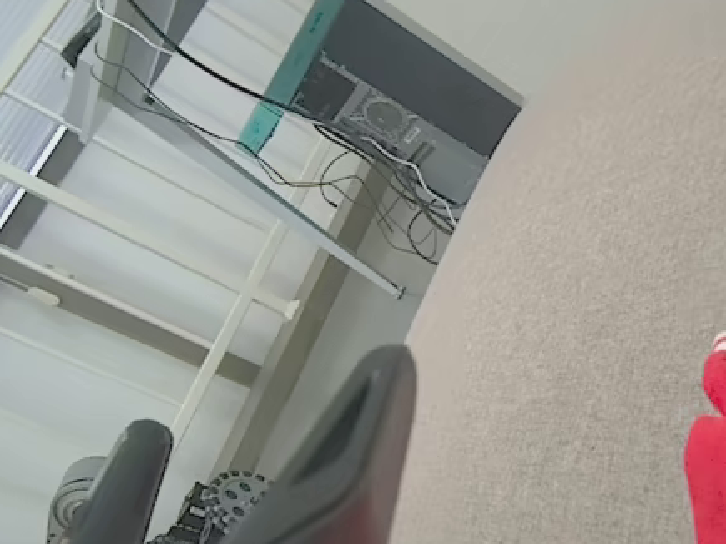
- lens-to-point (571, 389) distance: 31 cm.
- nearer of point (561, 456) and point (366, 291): Point (561, 456).
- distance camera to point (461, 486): 36 cm.
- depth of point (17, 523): 224 cm.
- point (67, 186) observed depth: 232 cm.
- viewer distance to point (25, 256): 229 cm.
